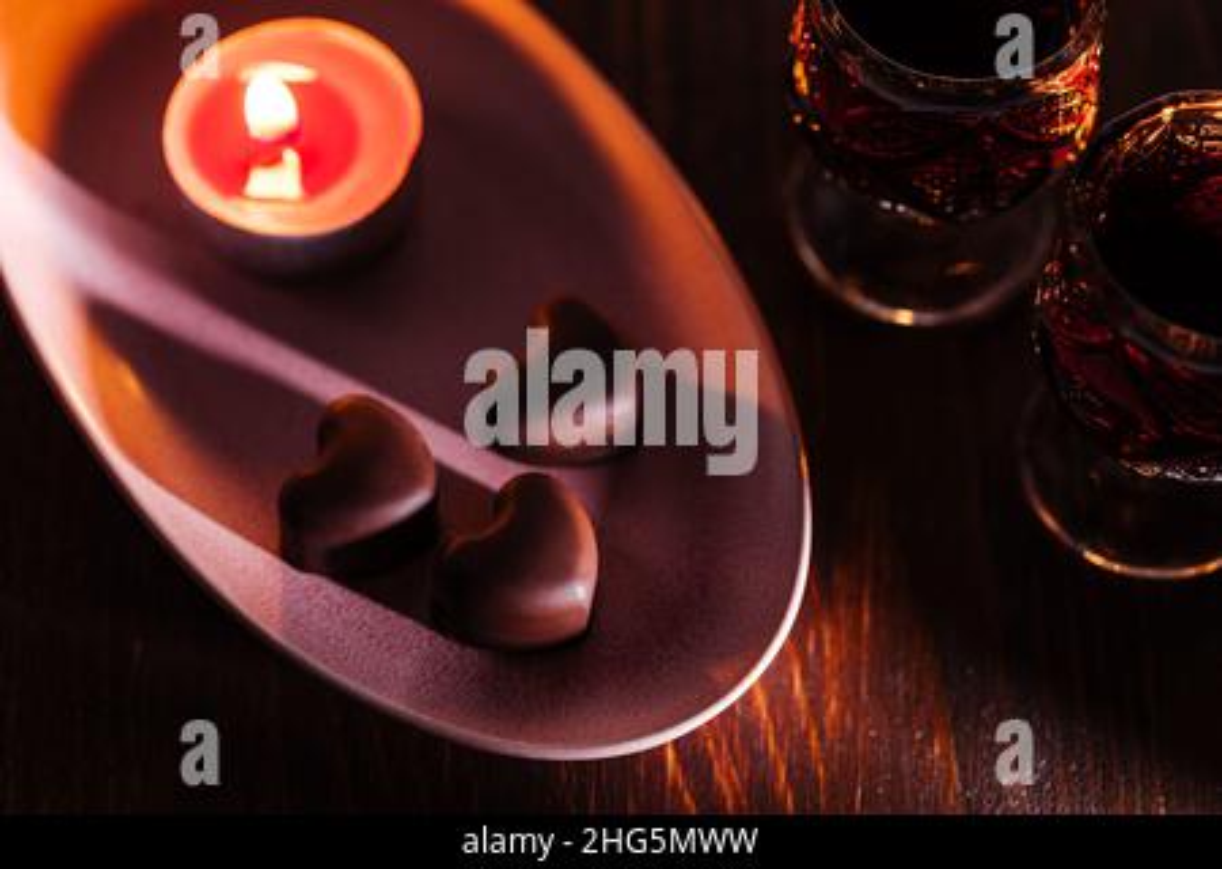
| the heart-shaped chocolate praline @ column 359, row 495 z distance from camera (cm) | 37.7 |
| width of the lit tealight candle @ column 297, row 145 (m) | 0.038 |
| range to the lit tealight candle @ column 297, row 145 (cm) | 40.8 |
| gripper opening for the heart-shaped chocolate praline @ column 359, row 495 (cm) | 2.4 |
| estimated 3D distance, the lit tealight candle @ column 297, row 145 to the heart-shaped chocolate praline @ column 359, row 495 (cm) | 6.1 |
